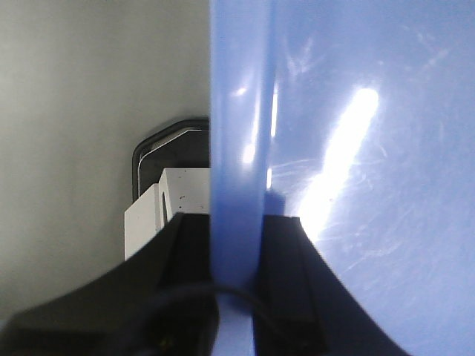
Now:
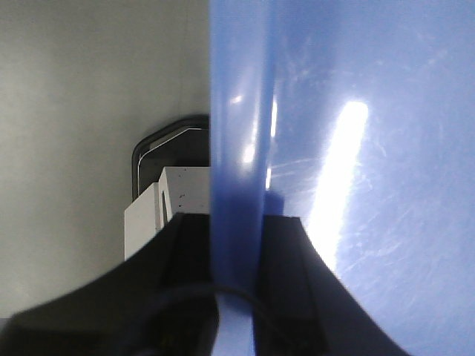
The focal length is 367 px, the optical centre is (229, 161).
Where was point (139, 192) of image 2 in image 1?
[139, 193]
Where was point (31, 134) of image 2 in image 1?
[31, 135]
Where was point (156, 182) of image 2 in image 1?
[156, 183]
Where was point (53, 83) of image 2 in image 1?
[54, 84]
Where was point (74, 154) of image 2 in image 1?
[74, 155]
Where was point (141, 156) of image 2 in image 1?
[141, 158]
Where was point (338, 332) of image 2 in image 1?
on the gripper
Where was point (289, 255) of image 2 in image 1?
on the gripper
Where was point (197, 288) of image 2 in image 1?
on the gripper
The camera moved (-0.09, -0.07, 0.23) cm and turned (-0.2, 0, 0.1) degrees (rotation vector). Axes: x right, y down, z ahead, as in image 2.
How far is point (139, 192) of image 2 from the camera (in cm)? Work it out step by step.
Match in image 1: (139, 193)
Lens distortion: small
With the camera's turn undone = (139, 193) rotated by (0.2, 0, -0.1) degrees = (139, 192)
Disparity in x = 139 - 139 = 0 px, too small to triangulate
Depth ≈ 100.4 cm
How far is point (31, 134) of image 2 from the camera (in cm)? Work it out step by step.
Match in image 1: (31, 135)
Lens distortion: small
With the camera's turn undone = (31, 135) rotated by (0.2, 0, -0.1) degrees = (31, 134)
Disparity in x = 31 - 31 = 0 px, too small to triangulate
Depth ≈ 96.2 cm
